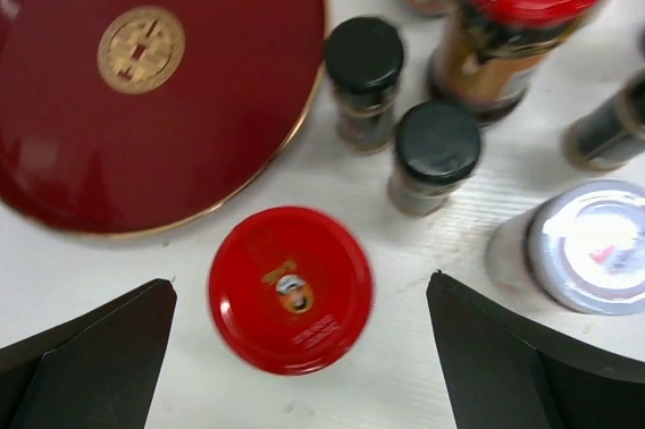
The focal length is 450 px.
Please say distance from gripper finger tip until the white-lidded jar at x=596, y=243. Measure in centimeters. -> 14.1 centimetres
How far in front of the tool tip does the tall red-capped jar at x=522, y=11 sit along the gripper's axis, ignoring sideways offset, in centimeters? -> 9.8 centimetres
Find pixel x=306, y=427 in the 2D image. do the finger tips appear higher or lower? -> higher
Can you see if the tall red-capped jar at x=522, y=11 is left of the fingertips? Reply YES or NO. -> NO
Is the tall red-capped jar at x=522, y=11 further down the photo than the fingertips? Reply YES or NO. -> NO
